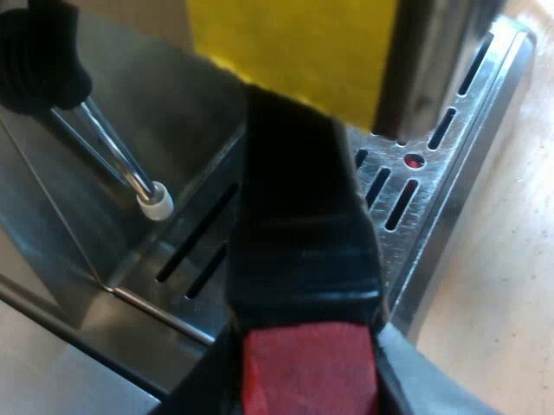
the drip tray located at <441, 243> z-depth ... 0.265 metres
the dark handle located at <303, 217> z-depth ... 0.092 metres
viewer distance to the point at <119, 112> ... 0.200 metres
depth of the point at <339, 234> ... 0.090 metres
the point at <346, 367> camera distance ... 0.087 metres
